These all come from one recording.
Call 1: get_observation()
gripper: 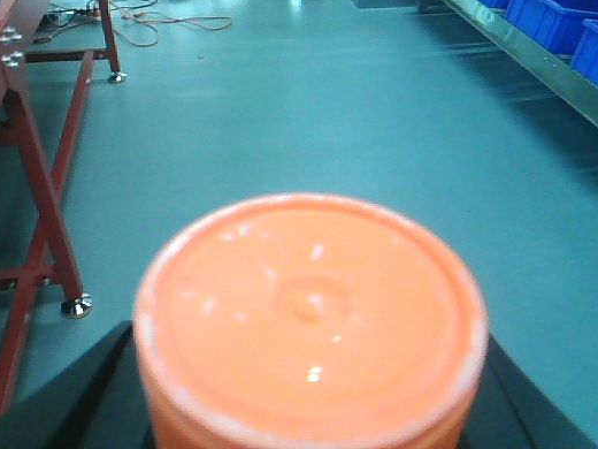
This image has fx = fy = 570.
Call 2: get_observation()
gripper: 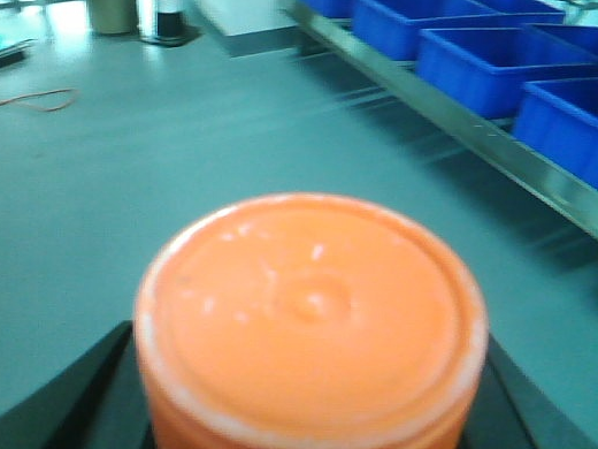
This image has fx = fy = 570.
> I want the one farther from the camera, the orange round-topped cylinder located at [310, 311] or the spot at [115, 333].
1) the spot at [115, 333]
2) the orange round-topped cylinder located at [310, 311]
1
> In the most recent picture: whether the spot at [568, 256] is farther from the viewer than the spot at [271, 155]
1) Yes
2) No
2
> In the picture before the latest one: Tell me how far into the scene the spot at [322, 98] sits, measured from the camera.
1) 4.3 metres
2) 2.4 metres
2
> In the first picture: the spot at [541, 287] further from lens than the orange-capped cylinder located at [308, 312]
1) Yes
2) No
1
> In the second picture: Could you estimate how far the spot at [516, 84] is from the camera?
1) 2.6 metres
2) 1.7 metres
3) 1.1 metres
2
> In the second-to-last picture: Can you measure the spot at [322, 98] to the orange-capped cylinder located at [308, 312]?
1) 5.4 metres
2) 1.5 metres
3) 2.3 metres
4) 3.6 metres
3
